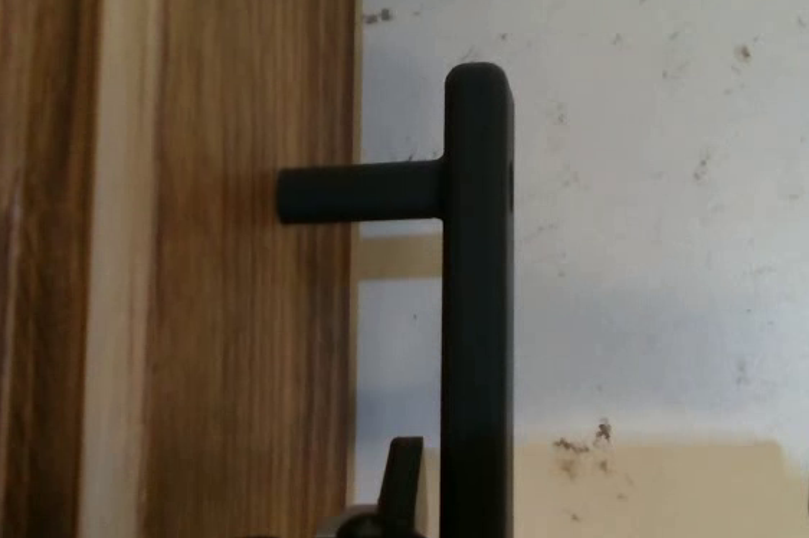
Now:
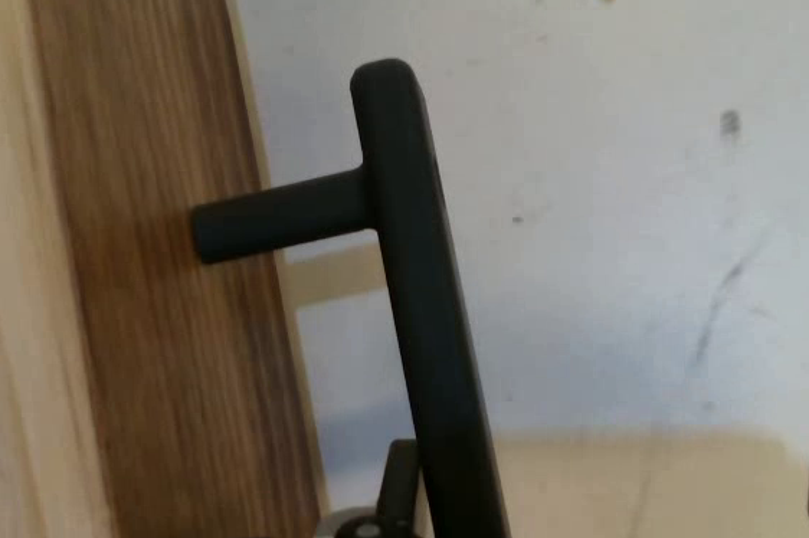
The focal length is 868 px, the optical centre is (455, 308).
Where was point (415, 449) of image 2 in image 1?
moved
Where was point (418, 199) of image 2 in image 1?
moved
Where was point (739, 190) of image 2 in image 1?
out of view
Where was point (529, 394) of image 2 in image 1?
out of view
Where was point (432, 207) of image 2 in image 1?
moved
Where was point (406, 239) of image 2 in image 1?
moved
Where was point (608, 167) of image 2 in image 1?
out of view
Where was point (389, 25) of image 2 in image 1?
out of view
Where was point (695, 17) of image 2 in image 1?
out of view
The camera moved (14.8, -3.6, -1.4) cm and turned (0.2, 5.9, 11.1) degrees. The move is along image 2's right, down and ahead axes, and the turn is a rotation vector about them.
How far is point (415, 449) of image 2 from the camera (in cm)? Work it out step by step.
Same point in image 1: it moved, so can't triangulate
Depth by eye ≈ 17.3 cm
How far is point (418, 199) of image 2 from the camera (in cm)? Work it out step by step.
Same point in image 1: it moved, so can't triangulate
Depth by eye ≈ 17.4 cm
